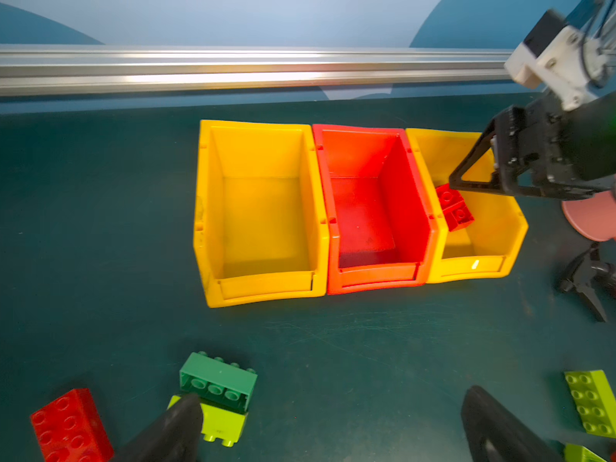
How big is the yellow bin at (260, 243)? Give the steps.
Real size ~ 18.0 cm
Edges: (258, 301), (266, 124)
Size in pixels = sqrt((266 - 258)**2 + (301 - 124)**2) = 177 px
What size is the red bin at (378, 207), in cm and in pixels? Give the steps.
Real size ~ 17.8 cm
Edges: (370, 128), (384, 287)
Size in pixels = sqrt((384 - 370)**2 + (287 - 128)**2) = 160 px
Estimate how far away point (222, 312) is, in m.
0.28
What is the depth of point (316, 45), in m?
0.37
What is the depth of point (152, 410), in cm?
23.7
